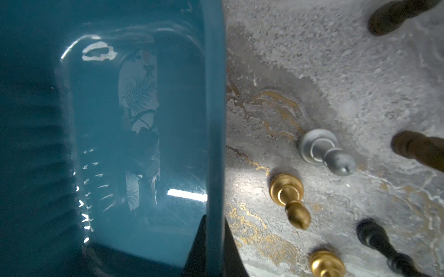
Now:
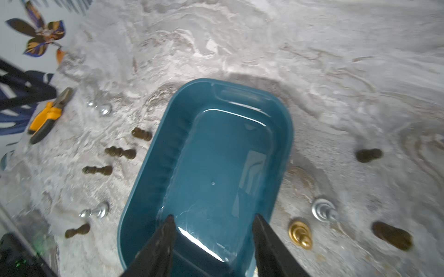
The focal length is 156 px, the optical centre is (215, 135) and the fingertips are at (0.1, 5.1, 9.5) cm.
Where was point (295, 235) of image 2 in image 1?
[281, 198]
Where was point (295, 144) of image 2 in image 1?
[253, 46]
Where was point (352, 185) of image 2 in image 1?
[361, 87]
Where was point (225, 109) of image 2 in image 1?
[99, 31]
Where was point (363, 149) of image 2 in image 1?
[387, 3]
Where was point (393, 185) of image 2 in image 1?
[435, 59]
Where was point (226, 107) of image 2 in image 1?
[94, 27]
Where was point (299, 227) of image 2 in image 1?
[285, 186]
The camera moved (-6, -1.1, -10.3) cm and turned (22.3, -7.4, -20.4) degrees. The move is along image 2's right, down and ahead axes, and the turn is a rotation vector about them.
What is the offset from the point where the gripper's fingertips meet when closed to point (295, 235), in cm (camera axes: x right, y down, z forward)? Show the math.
In image 1: (281, 198)
Lens distortion: small
With the camera's turn undone = (281, 198) rotated by (-22.3, 7.4, 20.4) degrees = (283, 331)
Parallax in y = 331 - 235 = 96 px
Pixels from centre = 331 - 135 = 196 px
Depth = (focal length * move down - pixels from centre * move ahead) / parallax = (156 * (-1.1) - 196 * (-10.3)) / 96 = (-171.6 - (-2018.8)) / 96 = 1847.2 / 96 = 19.2 cm
Right of the camera ~ 10.0 cm
Down from the camera ~ 11.6 cm
Offset = (right, down, depth) - fingertips = (10.0, 11.6, 19.2) - (0.1, 5.1, 9.5) = (9.9, 6.5, 9.7) cm
Is that point where the fingertips would close? no
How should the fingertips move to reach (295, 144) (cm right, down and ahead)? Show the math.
In image 1: (253, 46)
Lens distortion: small, but non-square pixels can throw off triangulation
Depth ~ 22.1 cm
Right of the camera = (x - centre x) * depth / focal length = (295 - 215) * 22.1 / 156 = 11.3 cm
Down from the camera = (y - centre y) * depth / focal length = (144 - 135) * 22.1 / 156 = 1.3 cm
Offset = (right, down, depth) - fingertips = (11.3, 1.3, 22.1) - (0.1, 5.1, 9.5) = (11.2, -3.8, 12.6) cm
Is that point where the fingertips would close? no
